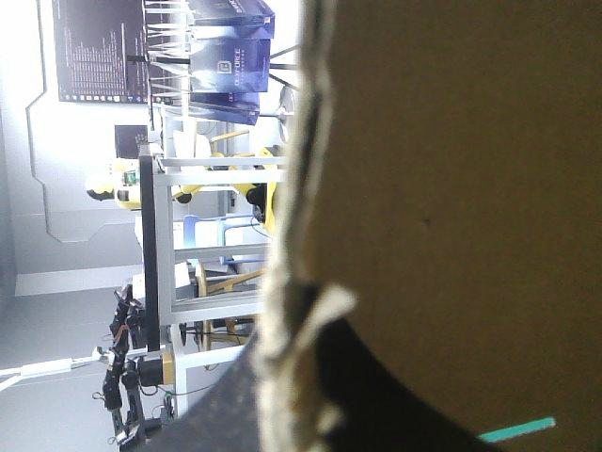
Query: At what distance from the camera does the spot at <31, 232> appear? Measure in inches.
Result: Somewhere near 145.5 inches.
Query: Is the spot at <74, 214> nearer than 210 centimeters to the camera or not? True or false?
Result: False.
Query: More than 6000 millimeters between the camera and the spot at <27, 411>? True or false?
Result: False.
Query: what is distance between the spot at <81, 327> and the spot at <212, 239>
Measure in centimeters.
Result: approx 123.8 centimeters
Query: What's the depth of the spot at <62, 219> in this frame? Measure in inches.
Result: Estimated at 145.0 inches.
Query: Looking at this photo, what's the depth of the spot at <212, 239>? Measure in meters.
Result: Looks like 3.260 meters.
